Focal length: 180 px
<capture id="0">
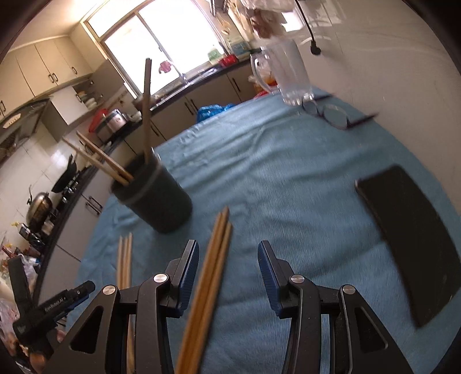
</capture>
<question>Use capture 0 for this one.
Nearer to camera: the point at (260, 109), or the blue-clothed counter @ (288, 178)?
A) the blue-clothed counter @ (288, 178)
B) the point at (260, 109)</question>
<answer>A</answer>
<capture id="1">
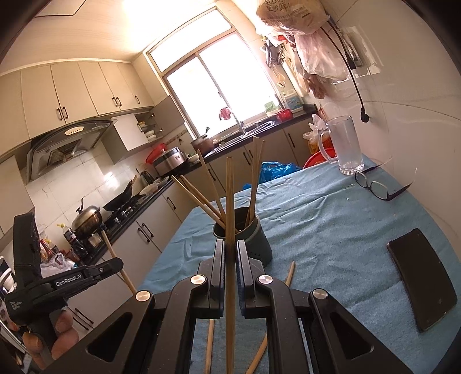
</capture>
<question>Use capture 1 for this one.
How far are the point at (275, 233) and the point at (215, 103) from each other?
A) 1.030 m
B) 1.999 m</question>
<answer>B</answer>
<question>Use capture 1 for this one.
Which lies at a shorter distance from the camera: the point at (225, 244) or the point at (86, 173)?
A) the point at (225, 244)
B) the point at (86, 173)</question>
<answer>A</answer>
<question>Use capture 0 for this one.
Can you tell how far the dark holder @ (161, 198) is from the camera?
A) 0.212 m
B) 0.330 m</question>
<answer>A</answer>
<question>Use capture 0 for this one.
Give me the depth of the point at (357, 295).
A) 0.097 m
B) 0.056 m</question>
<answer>B</answer>
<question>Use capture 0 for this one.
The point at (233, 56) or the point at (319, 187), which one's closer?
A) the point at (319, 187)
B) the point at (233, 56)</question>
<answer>A</answer>
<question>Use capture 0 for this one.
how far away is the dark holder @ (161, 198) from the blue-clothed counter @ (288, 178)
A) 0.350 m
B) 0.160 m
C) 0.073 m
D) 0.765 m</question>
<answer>B</answer>
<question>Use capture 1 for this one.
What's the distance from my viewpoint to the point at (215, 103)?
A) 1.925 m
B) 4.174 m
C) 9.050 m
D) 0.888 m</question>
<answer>A</answer>
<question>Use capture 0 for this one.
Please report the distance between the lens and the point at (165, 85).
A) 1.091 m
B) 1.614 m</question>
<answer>B</answer>
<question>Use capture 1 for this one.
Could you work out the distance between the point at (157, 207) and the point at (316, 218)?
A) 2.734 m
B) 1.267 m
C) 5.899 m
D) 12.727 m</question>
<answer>B</answer>
